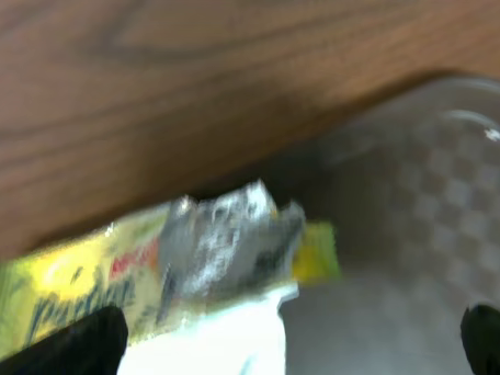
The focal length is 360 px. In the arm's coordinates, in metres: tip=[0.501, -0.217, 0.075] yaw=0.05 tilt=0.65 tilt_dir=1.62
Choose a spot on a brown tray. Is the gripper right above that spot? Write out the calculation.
Brown tray: at (445, 182)
Going straight down, the gripper lands at: (293, 298)
Gap right in the image: about 0.078 m
Gap up in the image: about 0.059 m
Image right, in the arm's axes = (cos(yaw), sin(yaw)) = (cos(0.05), sin(0.05)) = (0.999, 0.050)
Image up, in the arm's axes = (-sin(yaw), cos(yaw)) = (-0.050, 0.999)
Move = gap right * image right + gap up * image up = 0.078 * (0.999, 0.050) + 0.059 * (-0.050, 0.999) = (0.075, 0.063) m
Target = tip + move = (0.501, -0.217) + (0.075, 0.063) = (0.576, -0.154) m
Length of the move = sqrt(0.075^2 + 0.063^2) = 0.098 m
Lined up (within 0.02 m)? 0.098 >= 0.02, so no
